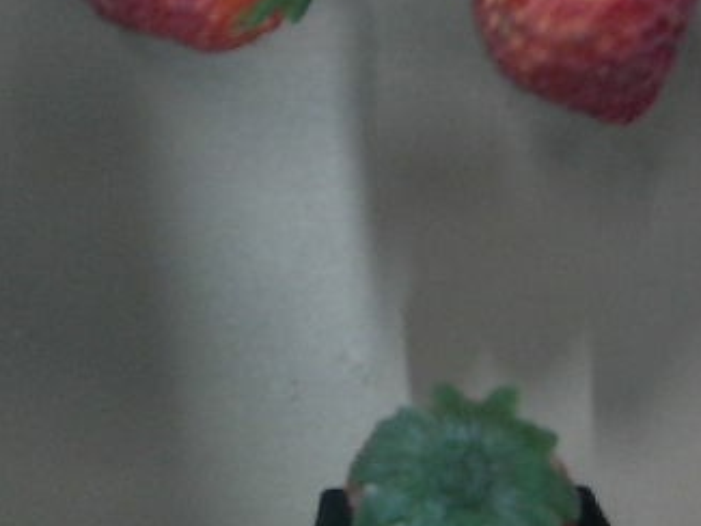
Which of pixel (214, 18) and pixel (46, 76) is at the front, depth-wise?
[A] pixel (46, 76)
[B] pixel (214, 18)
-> [B]
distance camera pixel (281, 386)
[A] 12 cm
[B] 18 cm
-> [B]
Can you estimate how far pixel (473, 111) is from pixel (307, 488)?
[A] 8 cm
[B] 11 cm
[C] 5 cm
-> [A]
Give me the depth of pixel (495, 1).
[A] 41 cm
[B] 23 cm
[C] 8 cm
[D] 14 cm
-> [D]
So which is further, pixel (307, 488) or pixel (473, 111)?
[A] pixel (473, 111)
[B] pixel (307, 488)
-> [B]
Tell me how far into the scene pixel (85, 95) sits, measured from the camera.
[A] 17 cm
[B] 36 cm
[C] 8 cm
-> [A]
